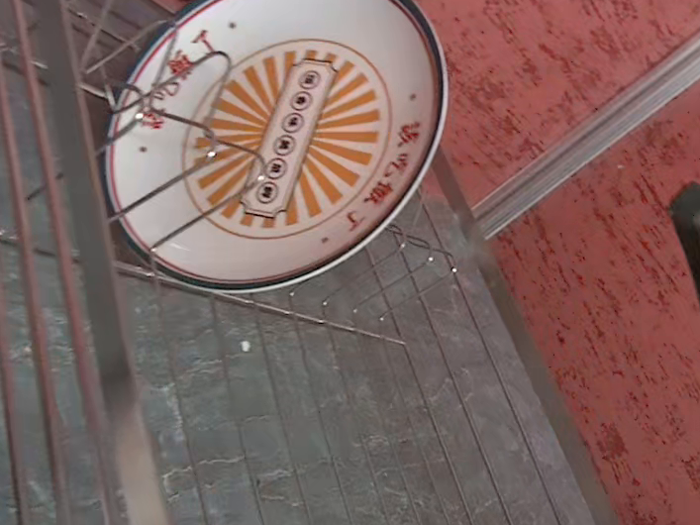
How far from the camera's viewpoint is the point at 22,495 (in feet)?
0.861

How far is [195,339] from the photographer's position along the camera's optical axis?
1.232 feet

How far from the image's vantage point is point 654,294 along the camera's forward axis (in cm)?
75.7

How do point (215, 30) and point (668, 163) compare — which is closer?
point (215, 30)

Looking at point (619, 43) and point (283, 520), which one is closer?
point (283, 520)

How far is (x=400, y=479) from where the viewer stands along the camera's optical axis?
1.437 feet

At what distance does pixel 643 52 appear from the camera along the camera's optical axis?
0.774 m

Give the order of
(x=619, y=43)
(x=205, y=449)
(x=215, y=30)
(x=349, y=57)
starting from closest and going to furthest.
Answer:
(x=205, y=449), (x=349, y=57), (x=215, y=30), (x=619, y=43)

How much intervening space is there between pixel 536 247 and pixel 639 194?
0.150m

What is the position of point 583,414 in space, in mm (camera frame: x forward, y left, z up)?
(776, -290, -175)

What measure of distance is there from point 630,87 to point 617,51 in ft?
0.235

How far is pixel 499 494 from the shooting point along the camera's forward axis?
20.38 inches

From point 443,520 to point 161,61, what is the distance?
1.033 feet

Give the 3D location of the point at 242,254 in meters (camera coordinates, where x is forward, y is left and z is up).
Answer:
(0.335, 0.047, 0.002)

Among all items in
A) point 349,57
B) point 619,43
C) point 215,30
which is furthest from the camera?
point 619,43

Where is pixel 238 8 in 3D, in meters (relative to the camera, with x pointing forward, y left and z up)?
(0.397, 0.056, 0.128)

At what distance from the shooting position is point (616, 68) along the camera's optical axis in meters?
0.787

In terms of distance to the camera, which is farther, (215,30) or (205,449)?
(215,30)

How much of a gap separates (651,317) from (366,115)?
0.551 m

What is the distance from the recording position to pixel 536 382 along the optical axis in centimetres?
43.7

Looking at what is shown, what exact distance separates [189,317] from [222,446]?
71 mm

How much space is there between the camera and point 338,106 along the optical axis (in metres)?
0.357

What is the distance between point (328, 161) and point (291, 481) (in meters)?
0.159
